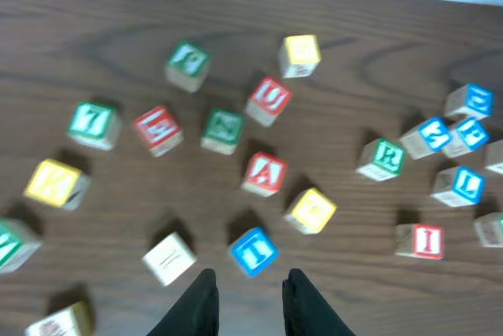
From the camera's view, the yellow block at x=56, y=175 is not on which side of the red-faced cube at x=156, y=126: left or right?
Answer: Right
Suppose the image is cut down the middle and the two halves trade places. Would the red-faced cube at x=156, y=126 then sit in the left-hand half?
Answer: No
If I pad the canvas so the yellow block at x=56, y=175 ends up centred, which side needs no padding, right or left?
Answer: Right
